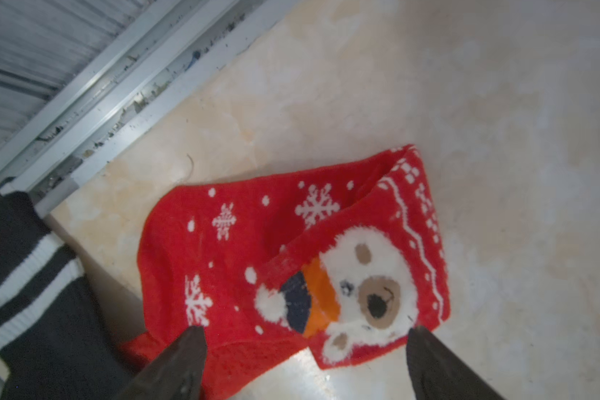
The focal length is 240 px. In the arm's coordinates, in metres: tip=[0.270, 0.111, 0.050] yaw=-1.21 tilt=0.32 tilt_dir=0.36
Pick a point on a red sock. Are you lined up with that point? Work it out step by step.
Red sock: at (281, 266)
Spot straight below the gripper: (298, 322)
Gap right in the picture: about -0.007 m
Gap up in the picture: about 0.021 m
Picture right, in the arm's axes = (cos(yaw), sin(yaw)) = (cos(-1.21), sin(-1.21)) = (0.353, -0.936)
Picture up, in the arm's axes = (-sin(yaw), cos(yaw)) = (0.936, 0.353)
Move = gap right * picture right + gap up * picture up = -0.007 * (0.353, -0.936) + 0.021 * (0.936, 0.353) = (0.017, 0.014) m
Goal = tip + move = (0.270, 0.111) + (0.017, 0.014) = (0.287, 0.125) m
Length of the move = sqrt(0.017^2 + 0.014^2) = 0.022 m
Lined up (within 0.02 m)? 0.022 >= 0.02, so no
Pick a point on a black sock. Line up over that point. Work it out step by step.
Black sock: at (18, 285)
Spot straight below the gripper: (298, 322)
Gap right in the picture: about -0.157 m
Gap up in the picture: about -0.002 m
Picture right, in the arm's axes = (cos(yaw), sin(yaw)) = (cos(-1.21), sin(-1.21)) = (0.353, -0.936)
Picture up, in the arm's axes = (-sin(yaw), cos(yaw)) = (0.936, 0.353)
Move = gap right * picture right + gap up * picture up = -0.157 * (0.353, -0.936) + (-0.002) * (0.936, 0.353) = (-0.057, 0.146) m
Goal = tip + move = (0.270, 0.111) + (-0.057, 0.146) = (0.213, 0.257) m
Length of the move = sqrt((-0.057)^2 + 0.146^2) = 0.157 m
Lined up before moving (within 0.02 m)? 0.157 >= 0.02, so no
